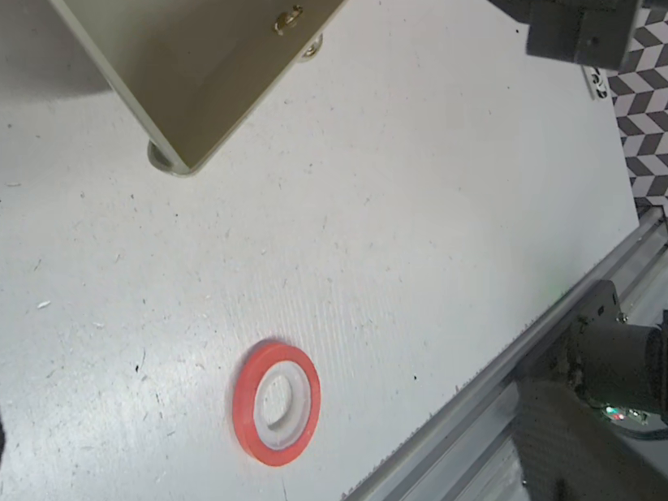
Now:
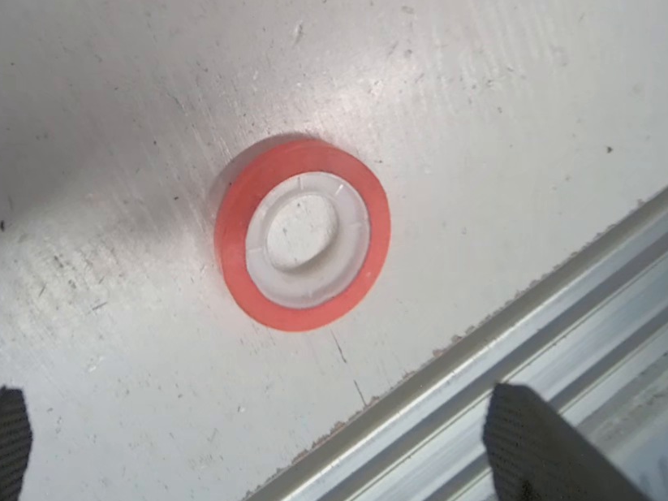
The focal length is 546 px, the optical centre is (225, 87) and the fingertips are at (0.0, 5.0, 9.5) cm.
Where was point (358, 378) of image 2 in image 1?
out of view
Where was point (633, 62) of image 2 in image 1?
[422, 327]
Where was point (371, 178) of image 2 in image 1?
[313, 369]
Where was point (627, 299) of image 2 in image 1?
[432, 479]
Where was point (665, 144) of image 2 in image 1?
[439, 380]
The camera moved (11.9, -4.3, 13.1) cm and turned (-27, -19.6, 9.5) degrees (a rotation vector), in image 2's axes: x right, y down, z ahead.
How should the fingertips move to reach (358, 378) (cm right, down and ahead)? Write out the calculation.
In image 1: out of view, so can't triangulate
Estimated depth ≈ 18.4 cm
Right of the camera ≈ 4.4 cm
Down from the camera ≈ 9.1 cm
From the fingertips = (right, down, depth) - fingertips = (4.4, 9.1, 18.4) - (0.0, 5.0, 9.5) = (4.4, 4.1, 8.9) cm
Would closing now pinch that exact spot? no
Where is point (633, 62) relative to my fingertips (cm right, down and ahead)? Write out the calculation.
In image 1: (422, 327)
Lens distortion: small, but non-square pixels can throw off triangulation
Estimated depth ≈ 19.7 cm
Right of the camera = (x - centre x) · depth / focal length = (633 - 225) · 19.7 / 546 = 14.7 cm
Down from the camera = (y - centre y) · depth / focal length = (62 - 87) · 19.7 / 546 = -0.9 cm
From the fingertips = (right, down, depth) - fingertips = (14.7, -0.9, 19.7) - (0.0, 5.0, 9.5) = (14.7, -5.9, 10.2) cm
Would closing now pinch that exact spot? no
